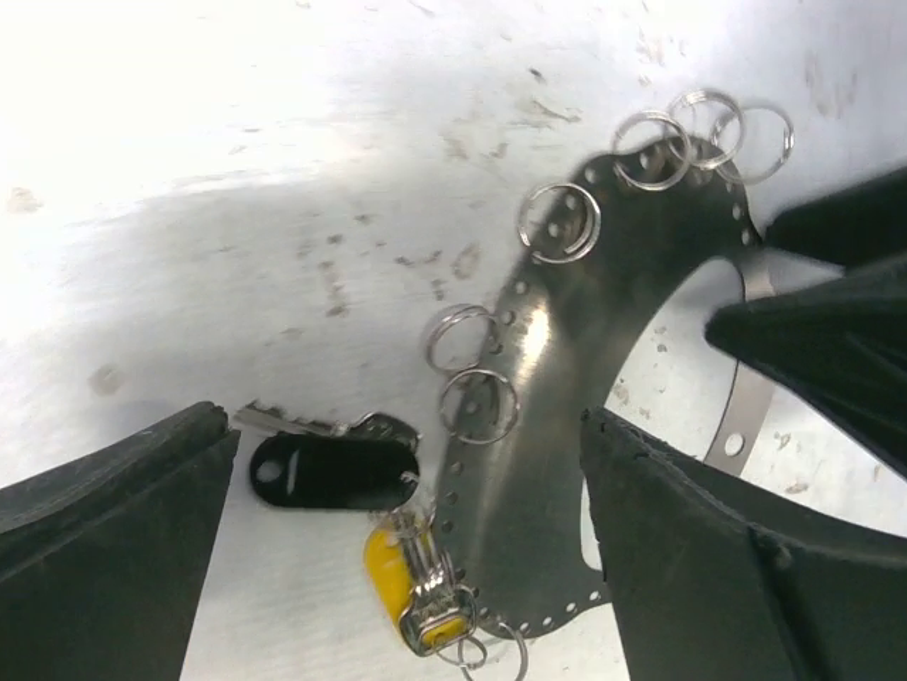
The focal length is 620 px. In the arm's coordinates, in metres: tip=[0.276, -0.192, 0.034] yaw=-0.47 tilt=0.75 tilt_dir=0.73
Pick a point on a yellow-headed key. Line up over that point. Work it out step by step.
Yellow-headed key: at (393, 569)
Spot straight below the gripper: (374, 389)
Error right in the picture: about 0.006 m
Error up in the picture: about -0.058 m
Picture right, in the arm's axes = (cos(yaw), sin(yaw)) = (cos(-0.47), sin(-0.47)) = (0.892, -0.453)
Picture up, in the arm's axes = (-sin(yaw), cos(yaw)) = (0.453, 0.892)
Move = error right * picture right + error up * picture up = 0.006 * (0.892, -0.453) + (-0.058) * (0.453, 0.892) = (-0.021, -0.054) m
New position = tip + move = (0.276, -0.192) + (-0.021, -0.054) = (0.255, -0.246) m
Length of the move = sqrt((-0.021)^2 + (-0.054)^2) = 0.058 m
Lined up before the move (within 0.02 m)? 0.058 >= 0.02, so no
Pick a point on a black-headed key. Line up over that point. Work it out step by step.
Black-headed key: at (337, 473)
Spot straight below the gripper: (374, 389)
Error right in the picture: about -0.012 m
Error up in the picture: about -0.023 m
Picture right, in the arm's axes = (cos(yaw), sin(yaw)) = (cos(-0.47), sin(-0.47)) = (0.892, -0.453)
Picture up, in the arm's axes = (-sin(yaw), cos(yaw)) = (0.453, 0.892)
Move = error right * picture right + error up * picture up = -0.012 * (0.892, -0.453) + (-0.023) * (0.453, 0.892) = (-0.021, -0.015) m
New position = tip + move = (0.276, -0.192) + (-0.021, -0.015) = (0.255, -0.207) m
Length of the move = sqrt((-0.021)^2 + (-0.015)^2) = 0.026 m
Lined up before the move (within 0.02 m)? 0.026 >= 0.02, so no
